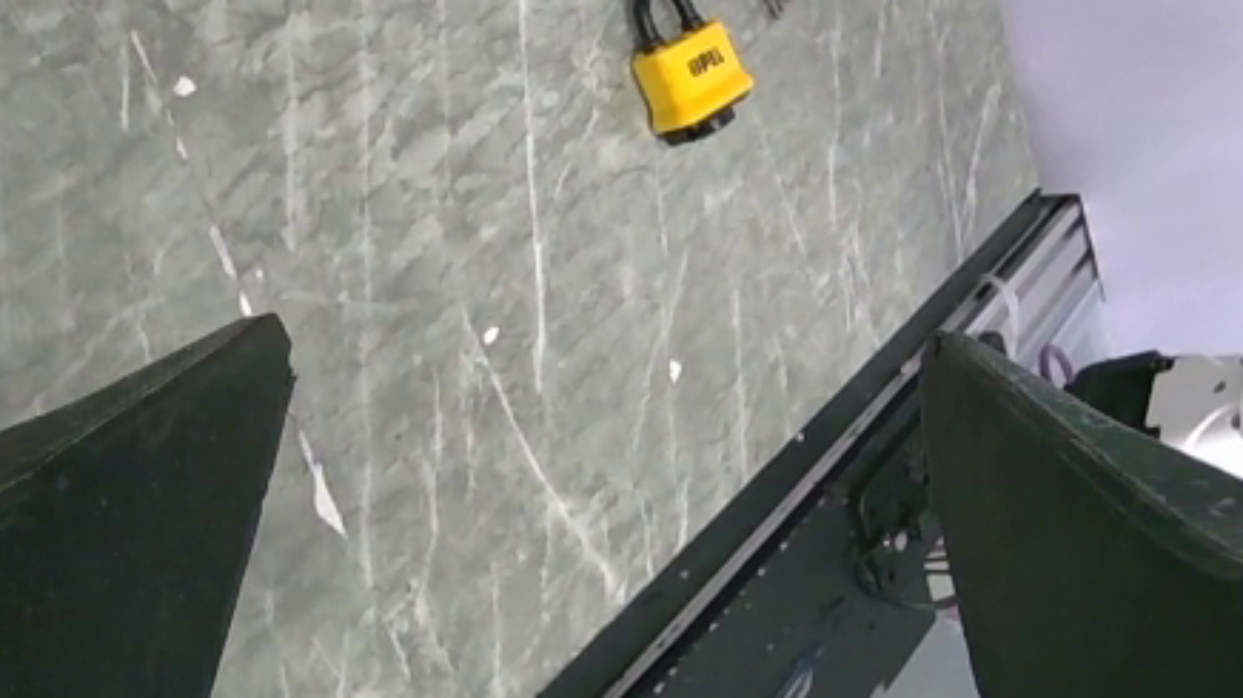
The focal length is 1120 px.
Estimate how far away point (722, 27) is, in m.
0.537
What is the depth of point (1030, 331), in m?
0.776
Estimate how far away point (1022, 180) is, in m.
0.787
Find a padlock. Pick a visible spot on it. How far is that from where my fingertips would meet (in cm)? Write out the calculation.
Where the fingertips would meet: pixel (601, 350), depth ≈ 14.9 cm
Padlock: pixel (691, 75), depth ≈ 47.5 cm
Forward = object depth - fingertip depth = 47.5 - 14.9 = 32.6 cm
Right of the fingertips ≈ 2.5 cm
Down from the fingertips ≈ -7.8 cm
Straight-line distance = √(forward² + right² + down²) = √(32.6² + 2.5² + (-7.8)²) = 33.6 cm
